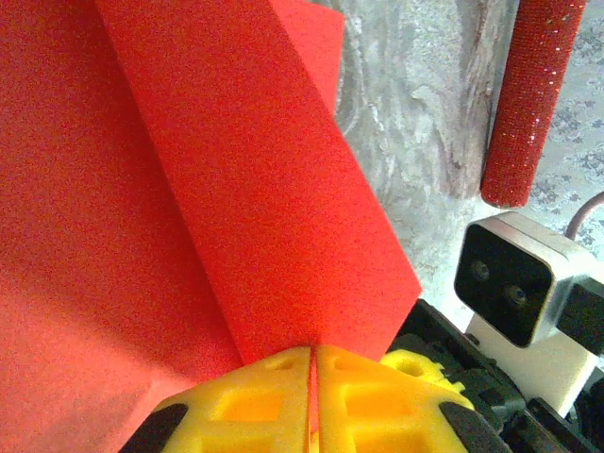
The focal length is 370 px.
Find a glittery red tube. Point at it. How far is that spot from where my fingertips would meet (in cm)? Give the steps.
Where the fingertips would meet: pixel (311, 366), depth ≈ 9.3 cm
Glittery red tube: pixel (545, 27), depth ≈ 24.3 cm
Ahead = object depth − fingertip depth = 24.3 − 9.3 = 15.0 cm
Right of the fingertips ≈ 15.7 cm
Down from the fingertips ≈ -16.7 cm
Straight-line distance = √(ahead² + right² + down²) = √(15.0² + 15.7² + (-16.7)²) = 27.4 cm
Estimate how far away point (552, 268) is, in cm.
12.8
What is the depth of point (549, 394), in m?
0.16
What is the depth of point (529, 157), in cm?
29.3
